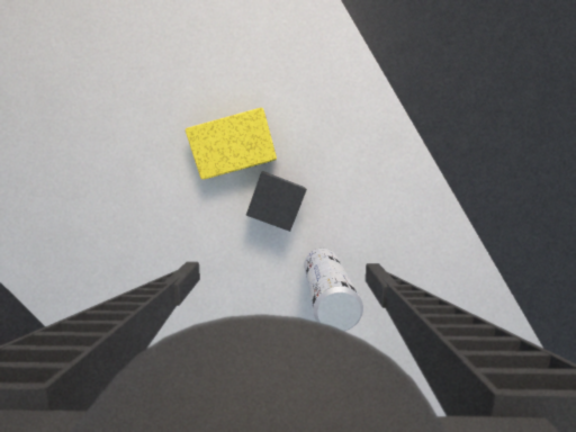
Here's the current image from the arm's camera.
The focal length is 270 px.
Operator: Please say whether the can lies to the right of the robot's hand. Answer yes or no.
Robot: Yes.
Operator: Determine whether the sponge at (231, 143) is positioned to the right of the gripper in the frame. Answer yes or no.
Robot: No.
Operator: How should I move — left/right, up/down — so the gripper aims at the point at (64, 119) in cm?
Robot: left 30.2 and up 11.6
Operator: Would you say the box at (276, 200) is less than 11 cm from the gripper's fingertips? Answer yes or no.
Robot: No.
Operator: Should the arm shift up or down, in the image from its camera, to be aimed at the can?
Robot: down
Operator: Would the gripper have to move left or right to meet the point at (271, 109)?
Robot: left
